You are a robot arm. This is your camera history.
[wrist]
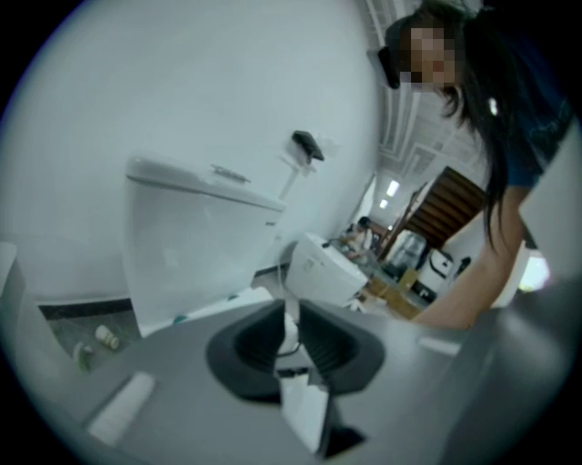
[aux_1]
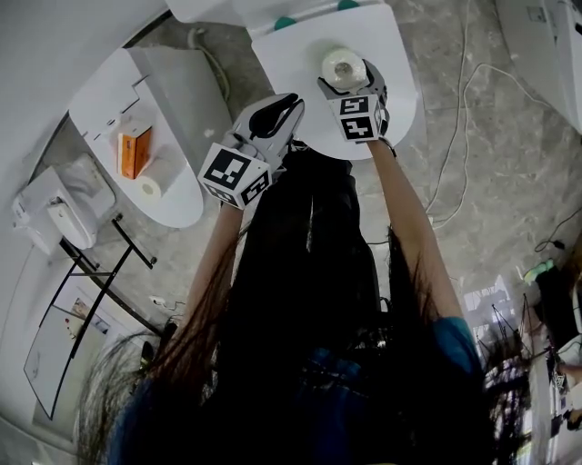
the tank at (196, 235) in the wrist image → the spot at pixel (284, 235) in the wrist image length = 3.2 feet
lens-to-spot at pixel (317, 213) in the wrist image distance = 5.0 feet
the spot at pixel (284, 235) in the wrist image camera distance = 3.9 feet
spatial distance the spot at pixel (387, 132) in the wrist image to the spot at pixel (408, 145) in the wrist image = 1.6 feet
